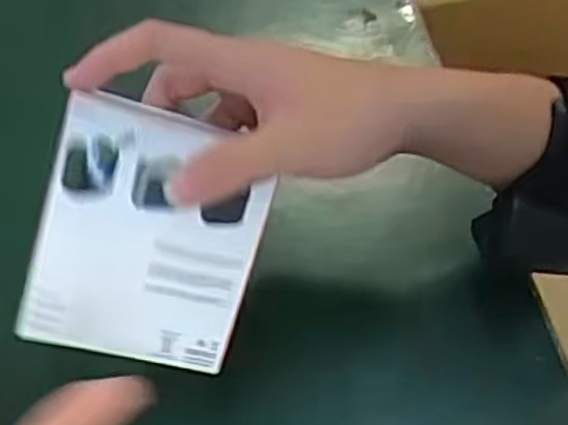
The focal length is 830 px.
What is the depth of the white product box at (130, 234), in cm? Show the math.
Endpoints: (173, 111), (117, 357)
Real span ≈ 11.9 cm
Span in pixels = sqrt((173 - 117)^2 + (357 - 111)^2) = 252 px
Depth = focal length * real span / span in pixels = 830 * 11.9 / 252 = 39.2 cm
